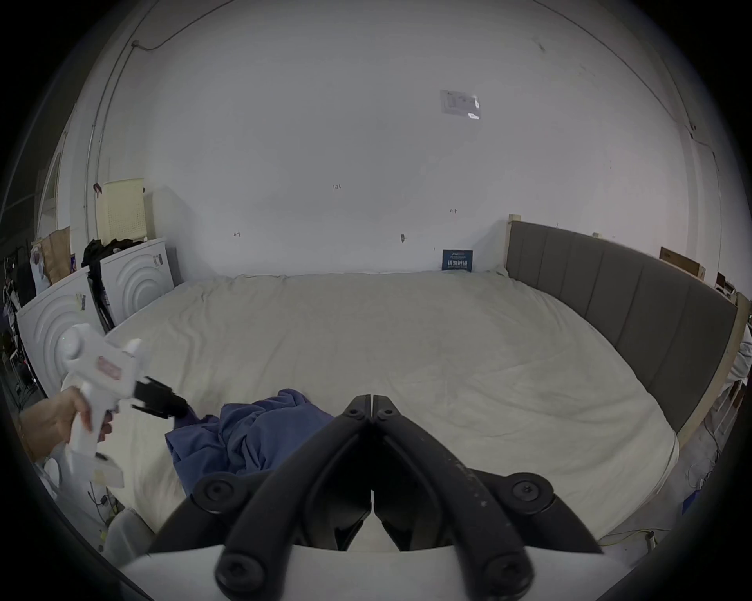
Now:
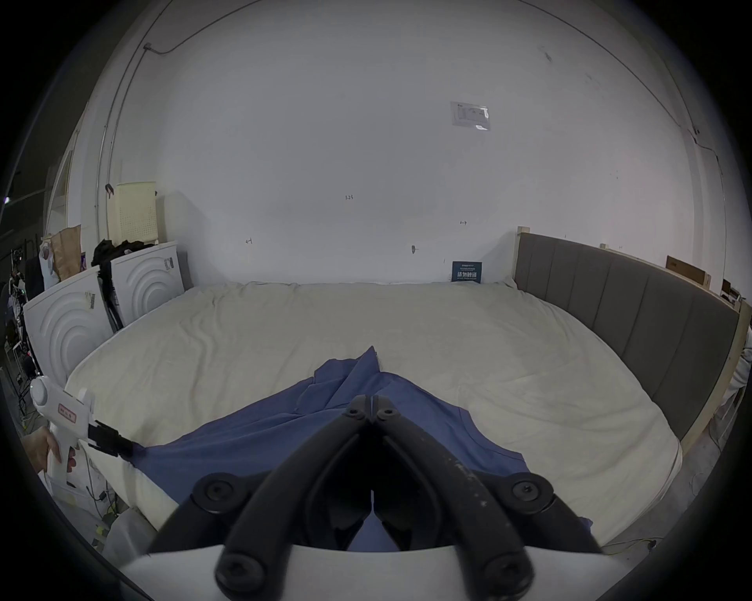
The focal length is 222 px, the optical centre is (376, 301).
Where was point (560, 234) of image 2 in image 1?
[552, 223]
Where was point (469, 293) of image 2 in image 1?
[459, 281]
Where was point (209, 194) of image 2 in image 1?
[196, 188]
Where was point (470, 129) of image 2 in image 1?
[461, 118]
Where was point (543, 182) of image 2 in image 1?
[534, 170]
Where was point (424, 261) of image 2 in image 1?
[414, 250]
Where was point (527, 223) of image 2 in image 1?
[518, 211]
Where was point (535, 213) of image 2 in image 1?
[527, 202]
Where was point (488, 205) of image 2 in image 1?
[479, 193]
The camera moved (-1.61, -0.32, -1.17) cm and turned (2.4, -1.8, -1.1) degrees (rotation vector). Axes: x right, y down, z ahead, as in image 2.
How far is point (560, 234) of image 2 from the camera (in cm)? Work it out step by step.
Same point in image 1: (552, 223)
Lens distortion: too large to triangulate
Estimated depth ≈ 103.5 cm
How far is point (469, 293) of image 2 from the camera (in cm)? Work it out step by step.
Same point in image 1: (459, 281)
Lens distortion: small
Corrected for the turn = (459, 281) rotated by (-2.4, 1.8, 1.1) degrees = (467, 292)
Disparity in x = 467 − 469 = -2 px, too small to triangulate
Estimated depth ≈ 96.5 cm
